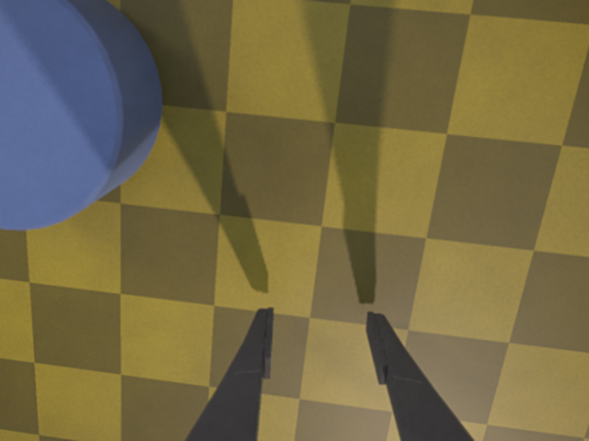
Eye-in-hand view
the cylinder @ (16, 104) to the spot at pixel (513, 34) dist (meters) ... 0.109
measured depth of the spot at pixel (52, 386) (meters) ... 0.158
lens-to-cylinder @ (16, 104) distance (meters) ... 0.102
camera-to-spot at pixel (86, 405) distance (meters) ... 0.160
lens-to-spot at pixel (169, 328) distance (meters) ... 0.150
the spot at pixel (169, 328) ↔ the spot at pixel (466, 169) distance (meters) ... 0.092
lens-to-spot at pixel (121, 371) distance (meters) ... 0.155
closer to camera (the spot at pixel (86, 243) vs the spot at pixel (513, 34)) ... spot at pixel (513, 34)
